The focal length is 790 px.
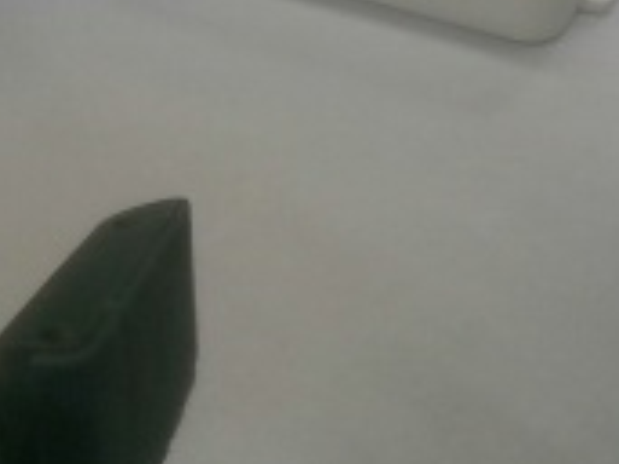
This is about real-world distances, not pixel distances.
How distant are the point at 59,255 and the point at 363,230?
0.293ft

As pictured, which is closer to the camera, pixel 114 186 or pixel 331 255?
pixel 331 255

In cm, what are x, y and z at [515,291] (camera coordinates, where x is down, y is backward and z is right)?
(1.5, -20.1, 5.3)

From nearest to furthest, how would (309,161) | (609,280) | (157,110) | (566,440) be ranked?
1. (566,440)
2. (609,280)
3. (309,161)
4. (157,110)

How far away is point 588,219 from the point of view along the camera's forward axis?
209 millimetres

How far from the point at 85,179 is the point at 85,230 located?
21mm

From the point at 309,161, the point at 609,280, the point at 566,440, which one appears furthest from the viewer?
the point at 309,161

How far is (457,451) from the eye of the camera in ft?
0.588

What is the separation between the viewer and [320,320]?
8.09 inches

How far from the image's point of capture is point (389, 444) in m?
0.183

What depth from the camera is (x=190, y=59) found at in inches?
10.94

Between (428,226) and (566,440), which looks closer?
(566,440)

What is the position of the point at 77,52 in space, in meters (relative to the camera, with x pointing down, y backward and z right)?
(-0.066, -0.292, -0.085)

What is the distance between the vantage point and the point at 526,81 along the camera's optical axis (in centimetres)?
24.4

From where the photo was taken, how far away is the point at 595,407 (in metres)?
0.179

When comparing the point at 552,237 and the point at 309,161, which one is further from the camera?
the point at 309,161

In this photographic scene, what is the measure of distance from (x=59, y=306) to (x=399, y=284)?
0.462ft

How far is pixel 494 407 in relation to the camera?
0.602 feet

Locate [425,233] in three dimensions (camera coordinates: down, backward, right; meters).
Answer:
(0.000, -0.216, 0.032)

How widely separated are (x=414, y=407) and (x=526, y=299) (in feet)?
0.133

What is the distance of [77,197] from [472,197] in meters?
0.120

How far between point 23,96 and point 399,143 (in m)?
0.137

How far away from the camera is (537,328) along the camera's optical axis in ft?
0.635
